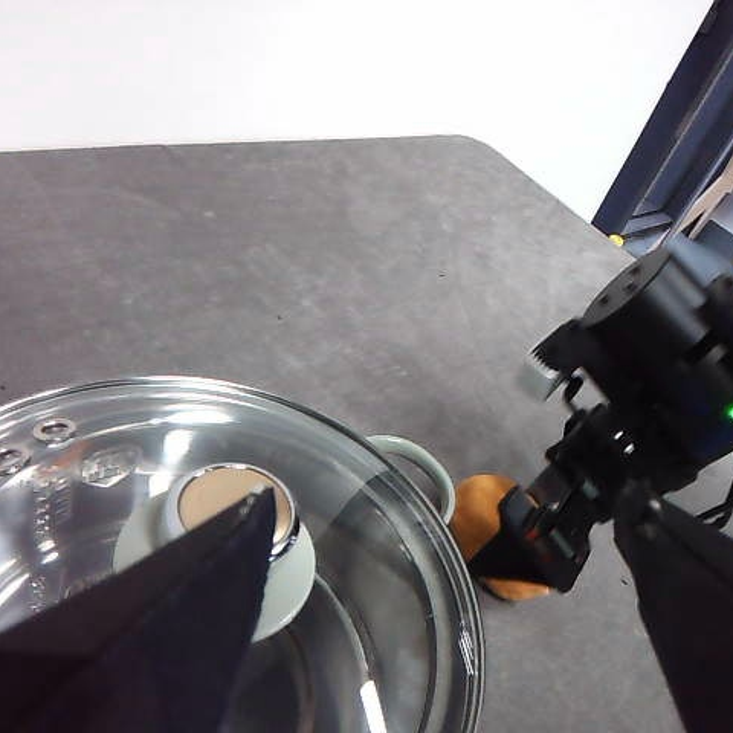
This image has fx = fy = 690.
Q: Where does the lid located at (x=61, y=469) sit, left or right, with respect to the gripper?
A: left
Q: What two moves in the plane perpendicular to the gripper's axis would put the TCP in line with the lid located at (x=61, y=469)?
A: 17.1 centimeters to the left and 7.9 centimeters down
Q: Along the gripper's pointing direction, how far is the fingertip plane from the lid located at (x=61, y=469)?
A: 15.8 centimeters
